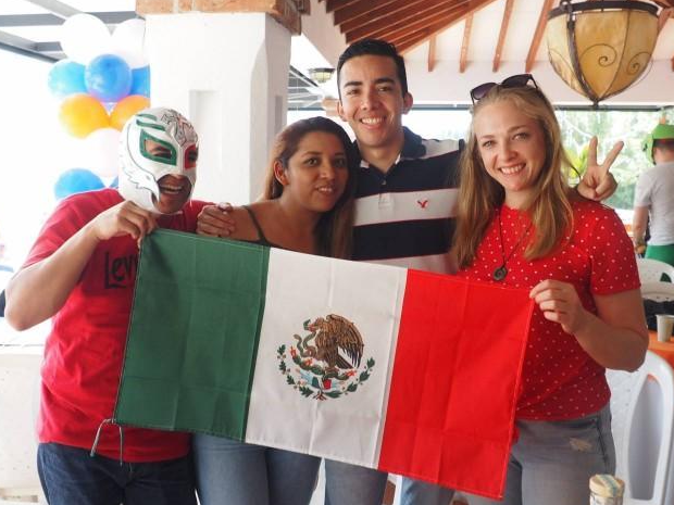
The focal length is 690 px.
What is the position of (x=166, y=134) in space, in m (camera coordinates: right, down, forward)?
(-0.40, -0.28, 1.64)

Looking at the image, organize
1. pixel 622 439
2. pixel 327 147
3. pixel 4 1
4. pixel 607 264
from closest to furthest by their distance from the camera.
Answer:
pixel 607 264, pixel 327 147, pixel 622 439, pixel 4 1

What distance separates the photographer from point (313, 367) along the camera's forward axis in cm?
178

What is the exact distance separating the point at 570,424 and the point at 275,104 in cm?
265

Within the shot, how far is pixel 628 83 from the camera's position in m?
3.98

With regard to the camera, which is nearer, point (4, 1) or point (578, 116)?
point (4, 1)

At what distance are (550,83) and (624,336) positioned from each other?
10.2 m

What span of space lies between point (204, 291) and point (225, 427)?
0.35 meters

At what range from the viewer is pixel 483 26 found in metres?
10.2

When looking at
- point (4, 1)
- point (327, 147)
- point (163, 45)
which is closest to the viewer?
point (327, 147)

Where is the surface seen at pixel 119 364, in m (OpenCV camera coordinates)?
(-0.53, 0.27, 1.69)

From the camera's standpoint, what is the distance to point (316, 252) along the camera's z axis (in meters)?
1.97

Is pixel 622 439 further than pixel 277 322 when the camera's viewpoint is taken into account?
Yes

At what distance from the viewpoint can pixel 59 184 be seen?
4.27m

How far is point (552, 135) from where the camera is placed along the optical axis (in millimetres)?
1723

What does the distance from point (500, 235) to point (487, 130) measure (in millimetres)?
268

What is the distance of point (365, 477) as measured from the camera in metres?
1.86

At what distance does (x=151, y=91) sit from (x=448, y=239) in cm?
227

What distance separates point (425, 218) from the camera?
6.55 ft

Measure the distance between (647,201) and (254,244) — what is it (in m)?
4.88

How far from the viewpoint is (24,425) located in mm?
2668

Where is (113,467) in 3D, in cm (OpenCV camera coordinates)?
(-55, 53, 169)
